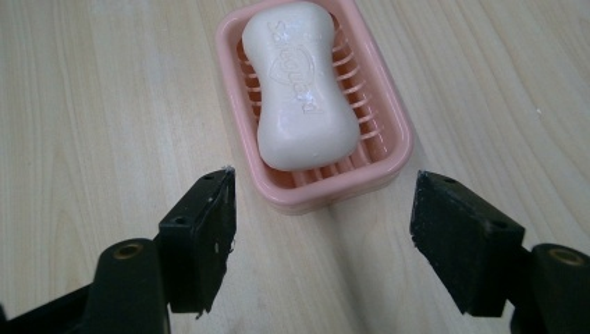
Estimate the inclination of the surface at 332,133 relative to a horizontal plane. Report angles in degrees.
26 deg
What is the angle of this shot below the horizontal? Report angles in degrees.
76 deg
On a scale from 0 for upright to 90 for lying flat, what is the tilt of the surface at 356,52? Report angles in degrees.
19 deg
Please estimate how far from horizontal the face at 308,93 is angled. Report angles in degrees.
3 deg
